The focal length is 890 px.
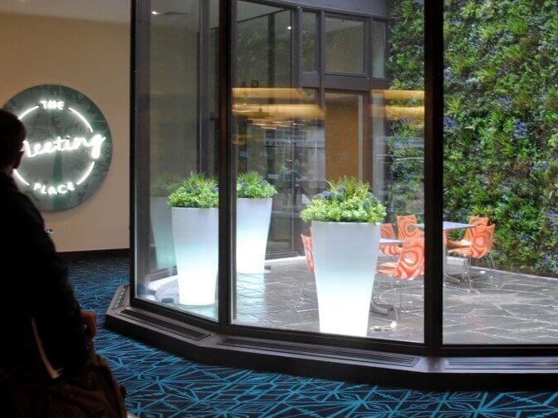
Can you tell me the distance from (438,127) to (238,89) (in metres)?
1.64

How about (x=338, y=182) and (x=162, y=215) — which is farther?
(x=162, y=215)

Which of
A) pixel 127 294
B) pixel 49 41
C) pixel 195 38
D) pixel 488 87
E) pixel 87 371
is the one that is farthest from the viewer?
pixel 49 41

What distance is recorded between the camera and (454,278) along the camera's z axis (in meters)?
5.70

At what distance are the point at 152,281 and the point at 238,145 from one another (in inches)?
69.8

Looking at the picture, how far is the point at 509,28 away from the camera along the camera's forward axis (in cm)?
560

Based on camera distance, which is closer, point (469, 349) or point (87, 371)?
point (87, 371)

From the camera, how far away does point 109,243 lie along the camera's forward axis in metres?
13.3

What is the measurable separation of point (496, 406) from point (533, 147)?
169 centimetres

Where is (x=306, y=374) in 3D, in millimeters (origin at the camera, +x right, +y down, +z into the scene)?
(183, 1098, 5859)

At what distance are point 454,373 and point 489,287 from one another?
671 mm

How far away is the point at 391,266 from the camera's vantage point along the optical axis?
5886 mm

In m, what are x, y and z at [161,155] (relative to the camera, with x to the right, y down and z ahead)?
(-1.00, -0.46, 7.68)

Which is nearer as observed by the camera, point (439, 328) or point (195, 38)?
point (439, 328)

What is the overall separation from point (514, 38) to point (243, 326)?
2.77m

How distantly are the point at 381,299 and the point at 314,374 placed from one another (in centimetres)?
68

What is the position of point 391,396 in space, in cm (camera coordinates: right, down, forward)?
(68, 113, 531)

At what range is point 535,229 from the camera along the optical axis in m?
5.67

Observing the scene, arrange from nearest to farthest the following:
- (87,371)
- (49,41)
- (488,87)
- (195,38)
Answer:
(87,371)
(488,87)
(195,38)
(49,41)

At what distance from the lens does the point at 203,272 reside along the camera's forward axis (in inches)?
283

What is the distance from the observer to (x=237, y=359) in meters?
6.16

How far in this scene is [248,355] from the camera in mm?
6102

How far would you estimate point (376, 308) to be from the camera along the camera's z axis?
595 centimetres
